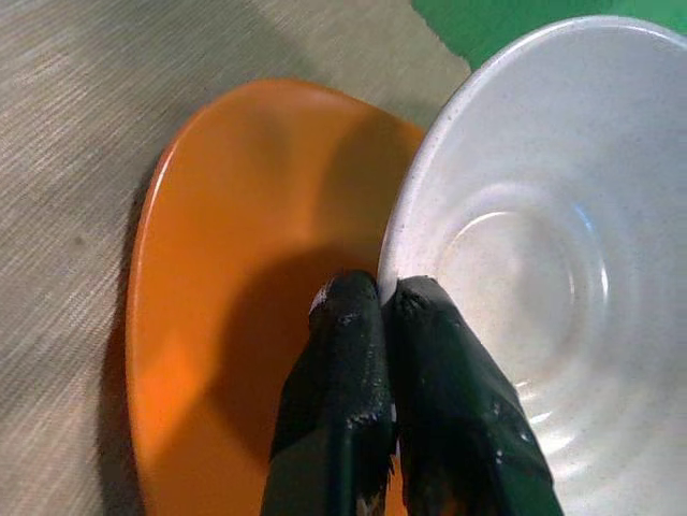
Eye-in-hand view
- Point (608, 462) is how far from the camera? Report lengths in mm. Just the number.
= 151
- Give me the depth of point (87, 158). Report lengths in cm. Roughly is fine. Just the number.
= 12
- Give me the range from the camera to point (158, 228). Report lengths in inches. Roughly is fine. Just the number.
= 5
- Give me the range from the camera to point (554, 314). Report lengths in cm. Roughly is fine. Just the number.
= 16
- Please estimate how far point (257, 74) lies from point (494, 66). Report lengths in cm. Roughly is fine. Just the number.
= 11
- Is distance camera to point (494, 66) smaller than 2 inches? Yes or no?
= no
